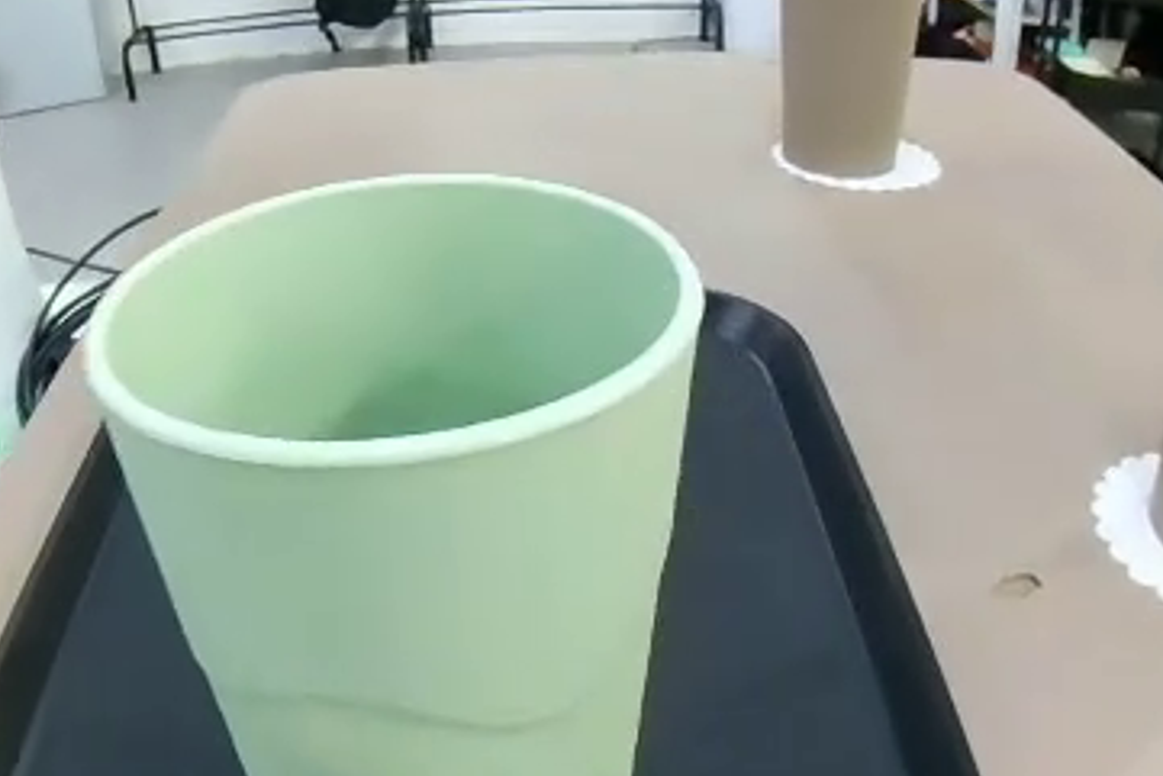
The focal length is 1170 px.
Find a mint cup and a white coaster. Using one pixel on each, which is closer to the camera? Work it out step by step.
Mint cup: at (394, 400), depth ~ 21.2 cm
White coaster: at (1122, 491), depth ~ 37.2 cm
Compare the depths: 21.2 < 37.2
Closer: mint cup
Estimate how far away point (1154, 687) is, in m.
0.30
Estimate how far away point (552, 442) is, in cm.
13.4
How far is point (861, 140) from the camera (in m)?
0.58
